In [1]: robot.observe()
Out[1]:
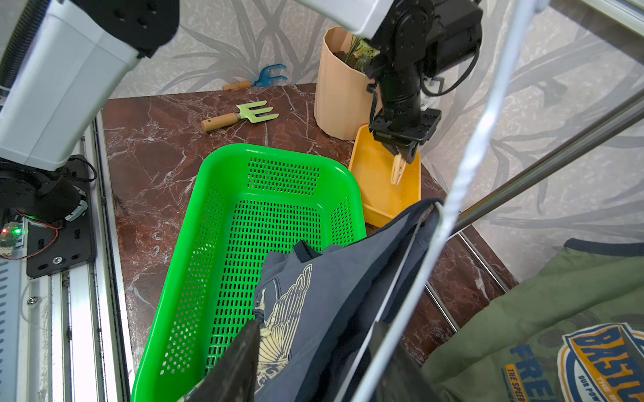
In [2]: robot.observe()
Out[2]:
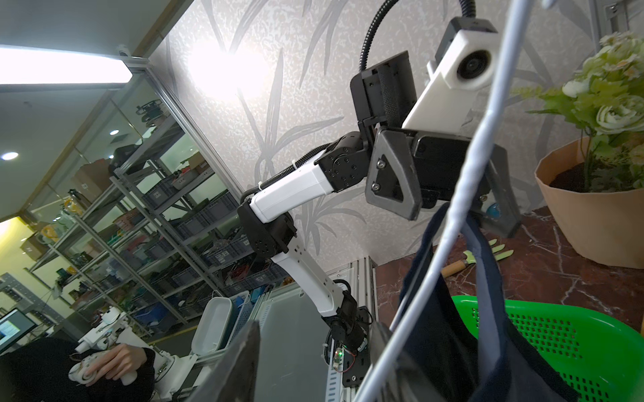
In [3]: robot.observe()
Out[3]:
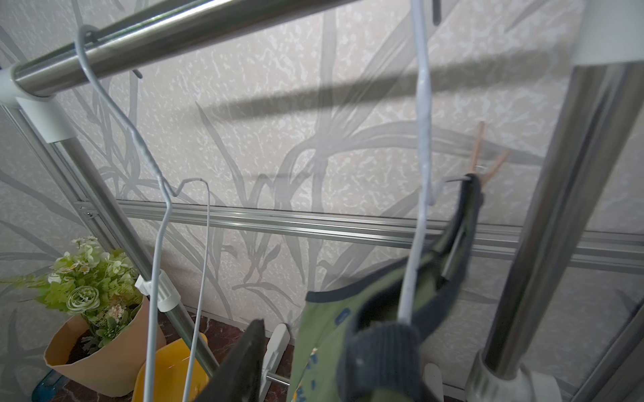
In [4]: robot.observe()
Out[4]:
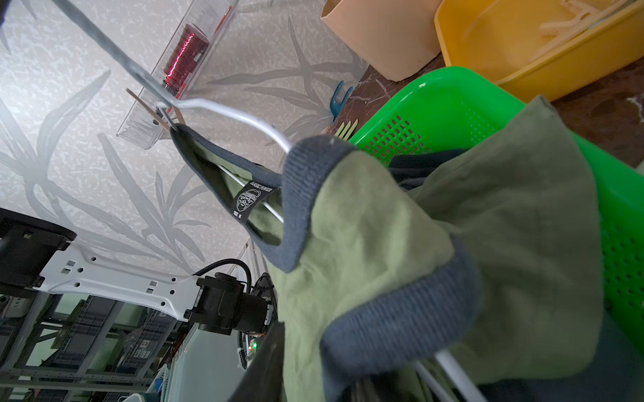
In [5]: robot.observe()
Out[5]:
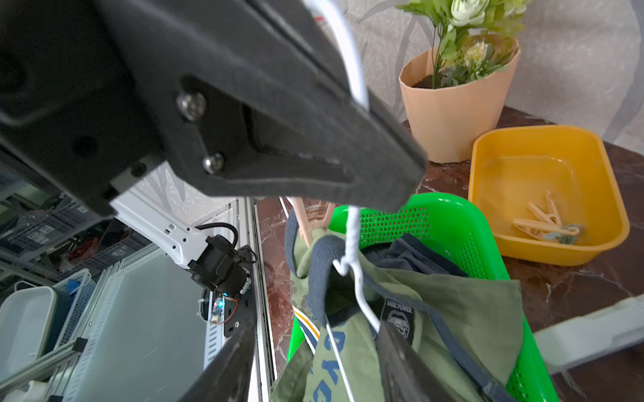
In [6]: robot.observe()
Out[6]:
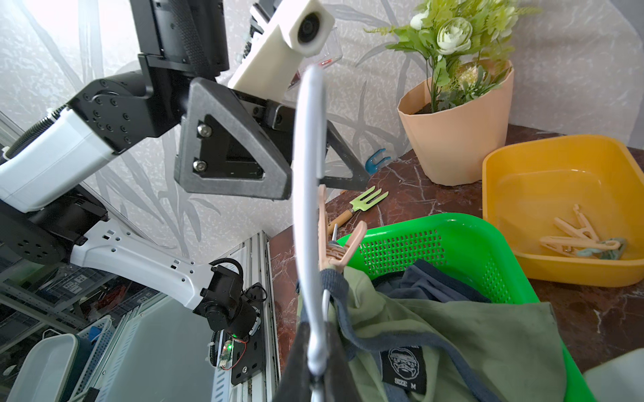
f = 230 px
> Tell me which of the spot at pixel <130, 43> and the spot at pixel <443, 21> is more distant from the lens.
The spot at pixel <130, 43>
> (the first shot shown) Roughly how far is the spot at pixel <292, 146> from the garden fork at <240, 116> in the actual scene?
14.0 cm
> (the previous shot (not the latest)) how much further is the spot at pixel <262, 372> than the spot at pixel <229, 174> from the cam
30.8 cm
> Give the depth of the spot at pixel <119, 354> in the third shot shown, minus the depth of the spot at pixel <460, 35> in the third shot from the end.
16.7 cm
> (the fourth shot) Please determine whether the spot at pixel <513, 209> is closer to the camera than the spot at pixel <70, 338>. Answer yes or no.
Yes
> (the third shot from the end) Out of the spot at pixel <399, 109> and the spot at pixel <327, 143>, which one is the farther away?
The spot at pixel <399, 109>
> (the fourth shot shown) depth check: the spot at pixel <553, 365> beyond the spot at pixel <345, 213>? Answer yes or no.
Yes
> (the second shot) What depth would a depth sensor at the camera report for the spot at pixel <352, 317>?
55.7 cm
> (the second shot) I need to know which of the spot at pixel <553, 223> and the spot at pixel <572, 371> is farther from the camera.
The spot at pixel <553, 223>
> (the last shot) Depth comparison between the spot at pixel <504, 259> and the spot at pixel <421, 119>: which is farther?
The spot at pixel <421, 119>
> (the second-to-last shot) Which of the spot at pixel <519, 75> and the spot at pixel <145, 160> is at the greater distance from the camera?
The spot at pixel <519, 75>
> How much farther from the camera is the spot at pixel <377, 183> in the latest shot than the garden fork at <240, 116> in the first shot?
10.3 cm
